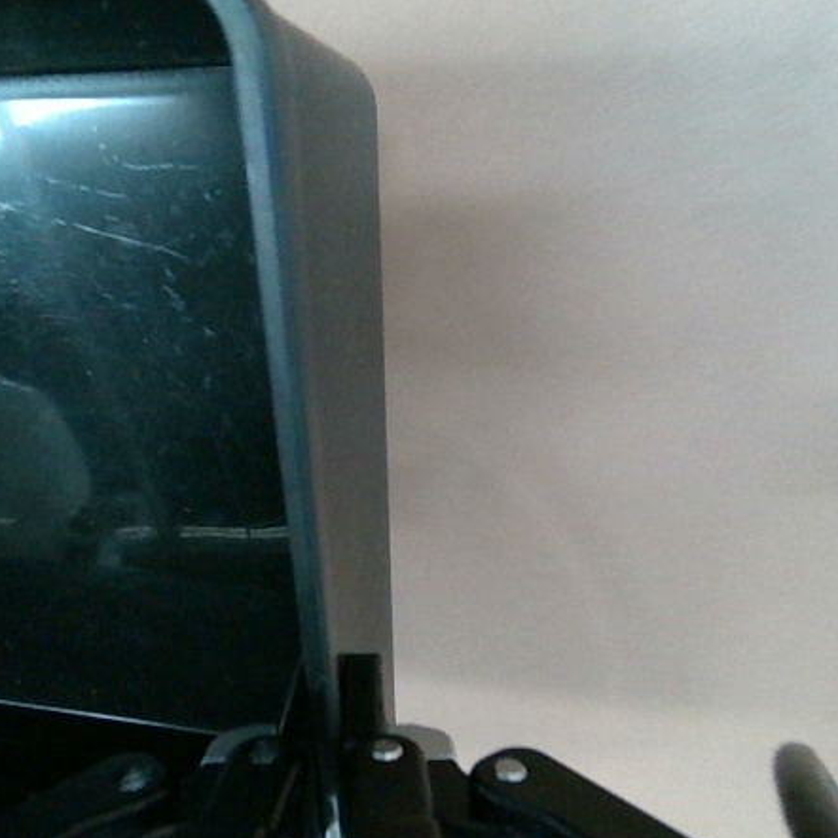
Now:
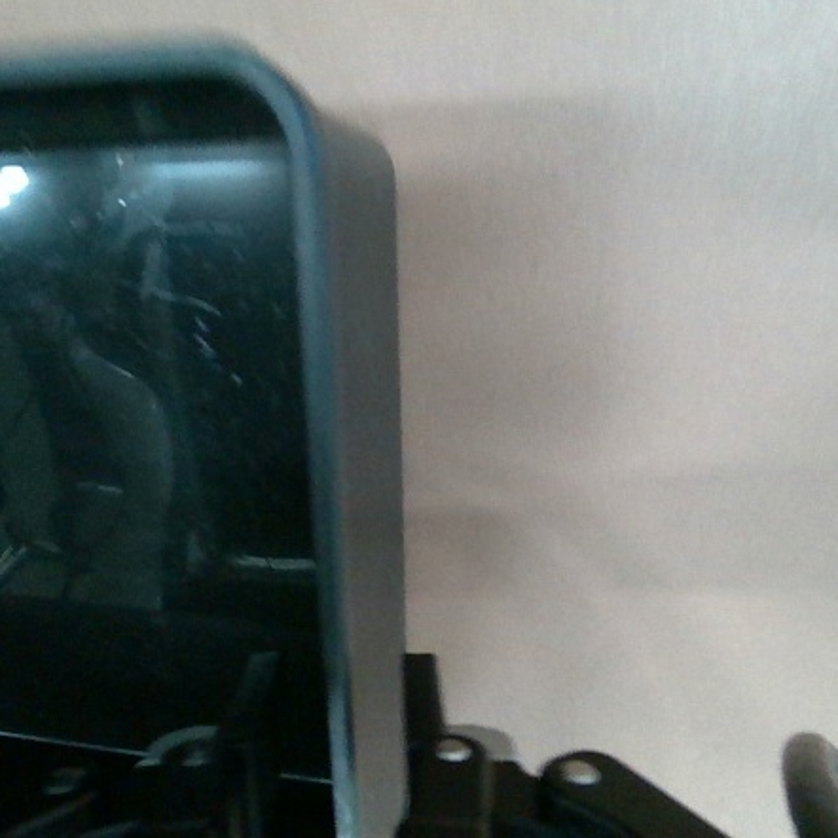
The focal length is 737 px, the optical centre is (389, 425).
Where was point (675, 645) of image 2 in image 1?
[431, 569]
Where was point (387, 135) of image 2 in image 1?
hidden
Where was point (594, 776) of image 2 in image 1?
on the gripper
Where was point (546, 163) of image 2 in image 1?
hidden
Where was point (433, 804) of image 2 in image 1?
on the gripper
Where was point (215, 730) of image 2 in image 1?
on the gripper
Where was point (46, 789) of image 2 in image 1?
on the gripper
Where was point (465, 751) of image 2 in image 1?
on the gripper
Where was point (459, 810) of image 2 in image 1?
on the gripper
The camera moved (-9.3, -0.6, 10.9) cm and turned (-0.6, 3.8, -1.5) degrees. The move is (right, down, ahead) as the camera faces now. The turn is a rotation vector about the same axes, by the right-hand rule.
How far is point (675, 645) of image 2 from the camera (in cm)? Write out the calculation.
Match in image 1: (431, 569)
Lens distortion: small
Without the rotation = (431, 569) rotated by (0.6, -3.8, 1.5) degrees = (378, 561)
Shift in x = 378 - 675 = -297 px
Pixels from centre = 378 - 389 = -11 px
Depth = (focal length * move right - pixels from centre * move ahead) / shift = (737 * (-9.3) - (-11) * 10.9) / (-297) = (-6854.1 - (-119.9)) / (-297) = -6734.2 / (-297) = 22.7 cm
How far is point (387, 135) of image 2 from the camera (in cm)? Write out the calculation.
Match in image 1: hidden, so can't triangulate
Estimated depth ~ 19.1 cm
